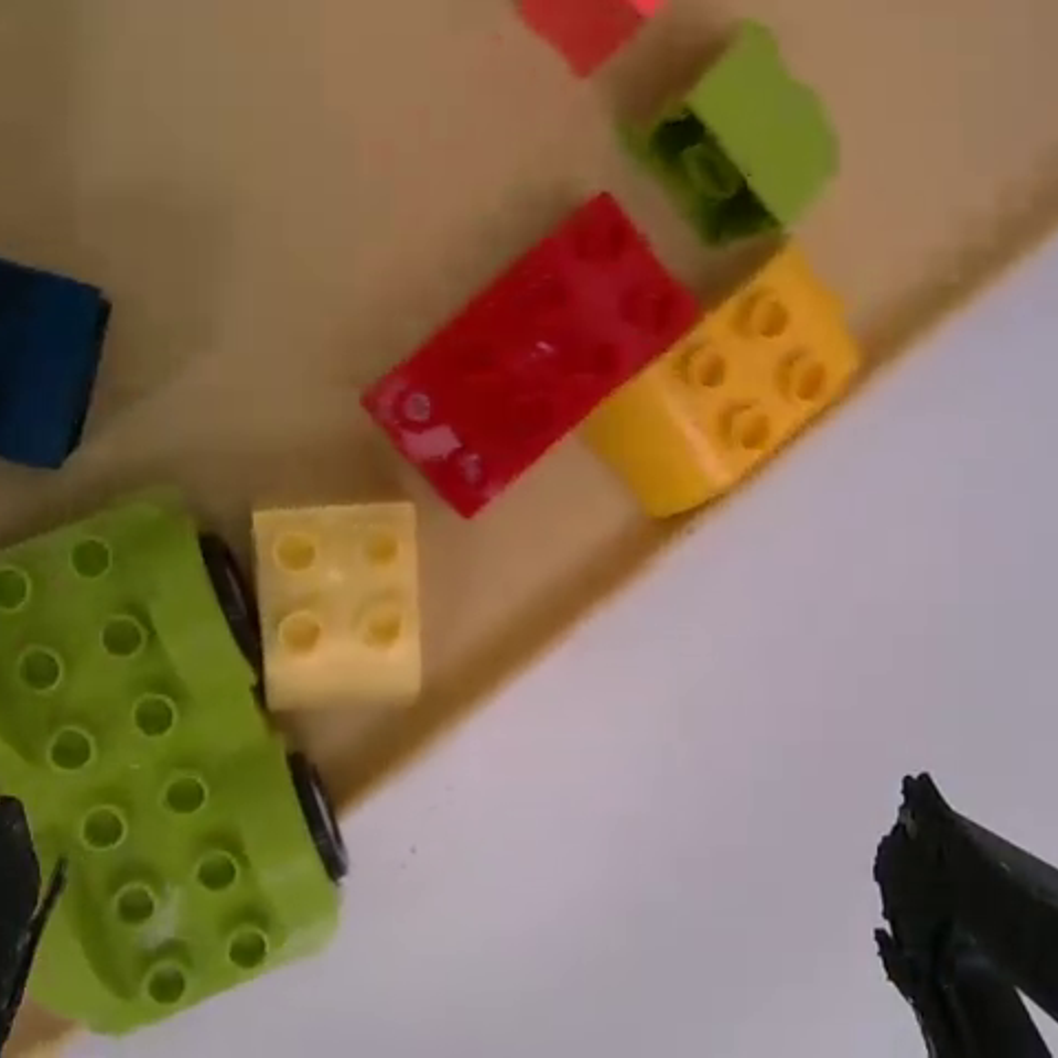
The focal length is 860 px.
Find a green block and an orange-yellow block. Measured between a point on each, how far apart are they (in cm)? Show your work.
Green block: pixel (80, 682), depth ≈ 16.2 cm
Orange-yellow block: pixel (770, 358), depth ≈ 18.2 cm
Difference across the image ≈ 15.3 cm
Depth difference = 18.2 - 16.2 = 2.0 cm
Straight-line distance = √(difference across the image² + depth difference²) = √(15.3² + 2.0²) = 15.4 cm
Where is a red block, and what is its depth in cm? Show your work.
Position in the image: (589, 307)
Edge pixels: (410, 460), (651, 255)
Apparent span = √((651 - 410)² + (460 - 255)²) = 316 px
Real span ≈ 6.4 cm
Depth = focal length · real span / apparent span = 860 · 6.4 / 316 = 17.4 cm
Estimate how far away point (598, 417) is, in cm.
18.8
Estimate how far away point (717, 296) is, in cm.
18.7
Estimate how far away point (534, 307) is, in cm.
17.0
